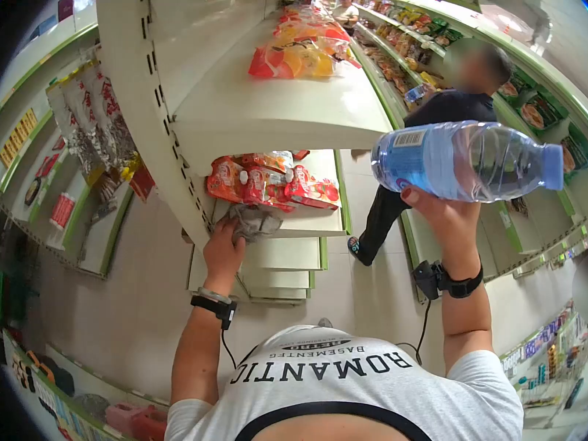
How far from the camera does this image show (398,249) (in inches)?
64.87

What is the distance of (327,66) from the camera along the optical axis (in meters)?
0.335

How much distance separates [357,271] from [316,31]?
1.443 metres

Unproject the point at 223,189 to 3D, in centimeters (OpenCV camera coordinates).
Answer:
(-15.6, -6.7, 47.3)

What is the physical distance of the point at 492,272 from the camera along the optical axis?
39.70 inches

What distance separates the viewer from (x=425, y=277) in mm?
261

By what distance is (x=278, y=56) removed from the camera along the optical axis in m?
0.308

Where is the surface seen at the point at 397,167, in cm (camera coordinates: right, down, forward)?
(9.6, -5.0, 19.0)

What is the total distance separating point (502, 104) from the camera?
64.8cm

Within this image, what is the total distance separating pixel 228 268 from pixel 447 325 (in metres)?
0.439

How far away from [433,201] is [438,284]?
0.159 meters

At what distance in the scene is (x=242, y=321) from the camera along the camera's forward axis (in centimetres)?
128.9

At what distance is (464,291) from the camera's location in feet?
0.759

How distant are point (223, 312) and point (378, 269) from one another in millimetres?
1364

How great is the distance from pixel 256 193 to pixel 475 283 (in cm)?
44.8

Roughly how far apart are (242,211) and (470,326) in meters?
0.526

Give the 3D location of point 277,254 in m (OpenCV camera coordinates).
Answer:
(-0.063, 0.129, 0.860)

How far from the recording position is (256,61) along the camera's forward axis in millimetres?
329
